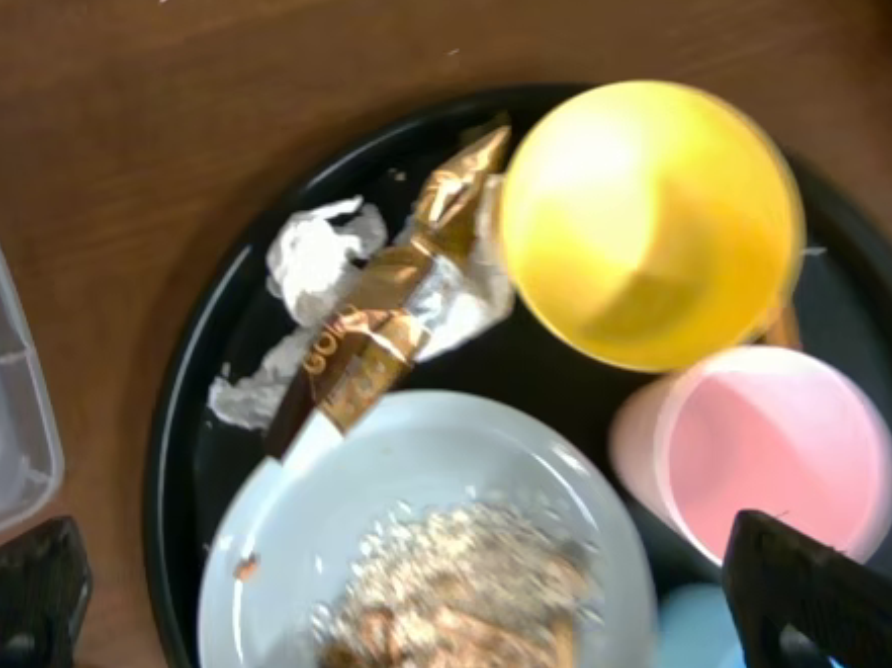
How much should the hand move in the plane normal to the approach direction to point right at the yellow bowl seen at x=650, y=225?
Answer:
The alignment correction needed for the yellow bowl seen at x=650, y=225 in the end effector's frame is 11.0 cm to the right and 2.3 cm down.
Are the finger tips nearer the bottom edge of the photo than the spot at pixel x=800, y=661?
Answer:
No.
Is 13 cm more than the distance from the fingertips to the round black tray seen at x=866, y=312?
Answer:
No.
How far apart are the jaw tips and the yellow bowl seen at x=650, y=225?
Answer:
24.7 cm in a straight line.
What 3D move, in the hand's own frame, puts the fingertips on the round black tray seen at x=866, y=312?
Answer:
Move 21.5 cm to the right, 6.1 cm down and 20.7 cm forward.
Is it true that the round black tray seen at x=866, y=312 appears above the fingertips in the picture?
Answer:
Yes.
